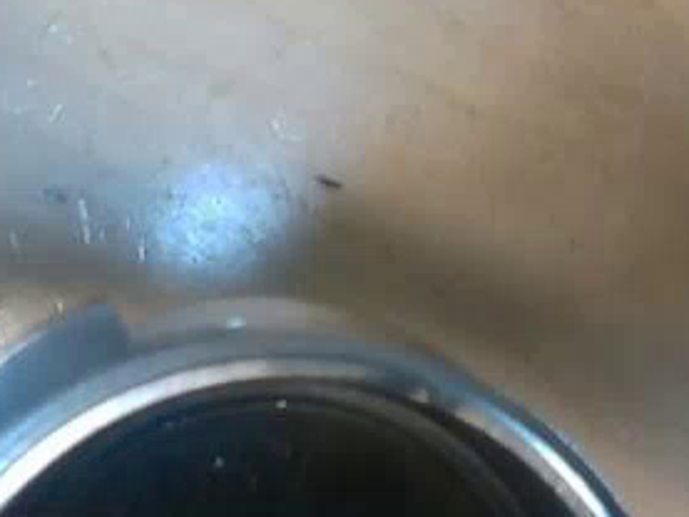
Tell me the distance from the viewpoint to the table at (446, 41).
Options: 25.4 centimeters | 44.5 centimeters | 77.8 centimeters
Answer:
25.4 centimeters
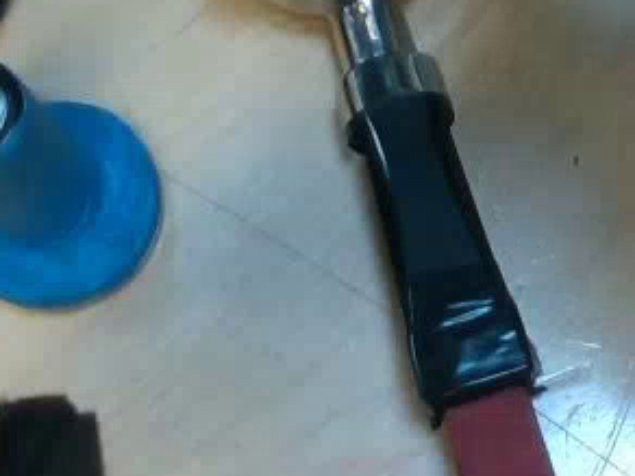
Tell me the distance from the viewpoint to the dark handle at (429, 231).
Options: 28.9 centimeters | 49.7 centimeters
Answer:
28.9 centimeters
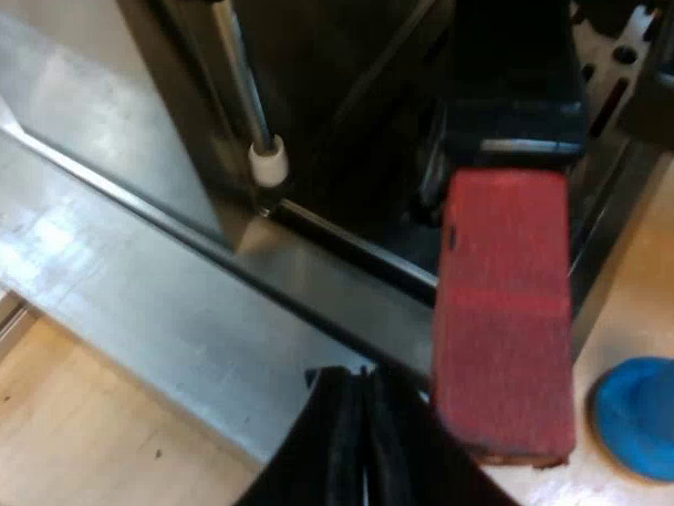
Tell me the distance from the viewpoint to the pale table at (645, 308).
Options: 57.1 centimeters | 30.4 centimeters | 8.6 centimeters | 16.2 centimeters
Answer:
30.4 centimeters
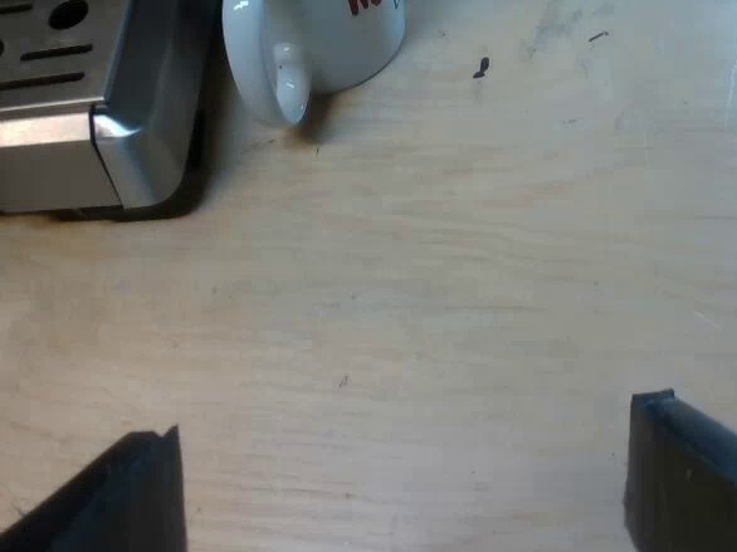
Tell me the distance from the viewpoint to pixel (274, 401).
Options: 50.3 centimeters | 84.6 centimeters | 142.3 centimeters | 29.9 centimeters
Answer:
29.9 centimeters
